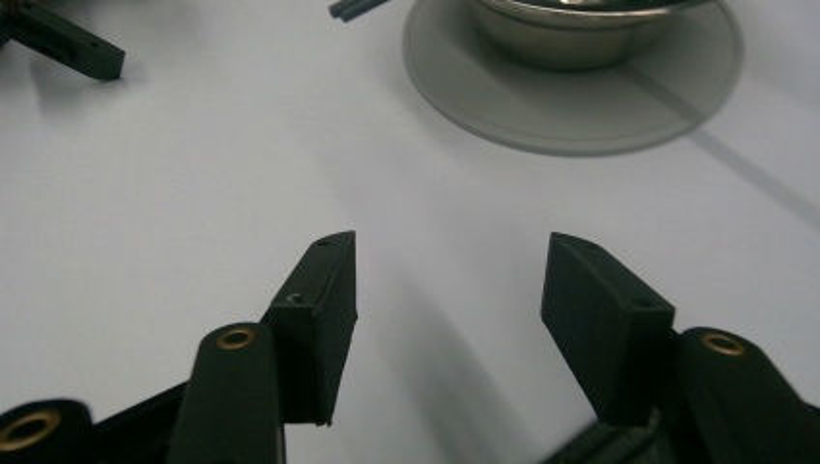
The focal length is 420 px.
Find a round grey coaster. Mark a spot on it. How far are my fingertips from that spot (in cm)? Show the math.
Where the fingertips would meet: at (442, 256), depth ≈ 11.2 cm
Round grey coaster: at (581, 107), depth ≈ 18.0 cm
Ahead = object depth − fingertip depth = 18.0 − 11.2 = 6.8 cm
Right of the fingertips ≈ 6.5 cm
Down from the fingertips ≈ -6.0 cm
Total distance = √(ahead² + right² + down²) = √(6.8² + 6.5² + (-6.0)²) = 11.2 cm
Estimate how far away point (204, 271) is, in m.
0.16
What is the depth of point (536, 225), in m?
0.16
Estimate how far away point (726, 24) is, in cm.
20.0
